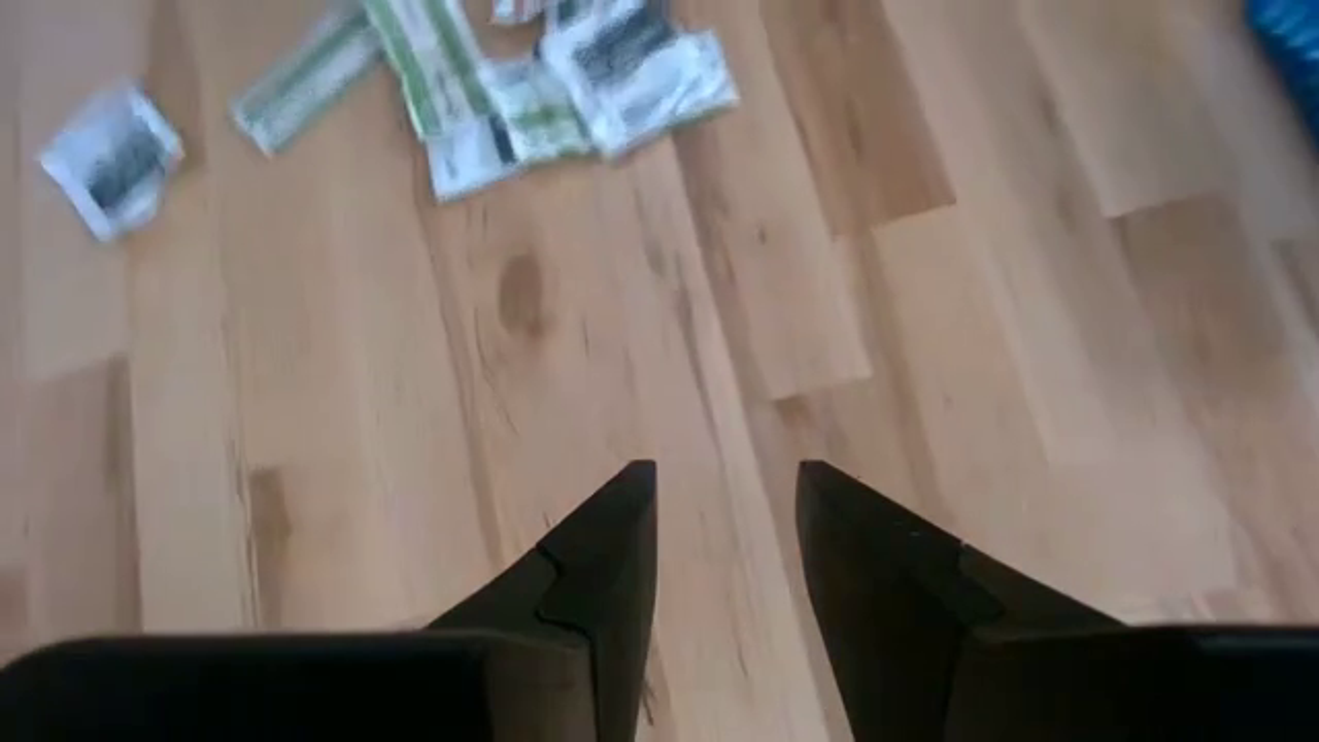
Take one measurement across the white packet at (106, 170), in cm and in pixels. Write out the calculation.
Real size: about 5.1 cm
Endpoints: (71, 199), (167, 122)
Size in pixels = sqrt((167 - 71)^2 + (199 - 122)^2) = 123 px
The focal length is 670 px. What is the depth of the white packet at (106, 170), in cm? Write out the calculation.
Depth = focal length * real size / size in pixels = 670 * 5.1 / 123 = 27.8 cm
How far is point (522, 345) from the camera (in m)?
0.234
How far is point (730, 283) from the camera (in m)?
0.229
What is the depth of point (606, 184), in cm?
24.2
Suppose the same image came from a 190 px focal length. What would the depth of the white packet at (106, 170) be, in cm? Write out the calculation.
Depth = focal length * real size / size in pixels = 190 * 5.1 / 123 = 7.9 cm
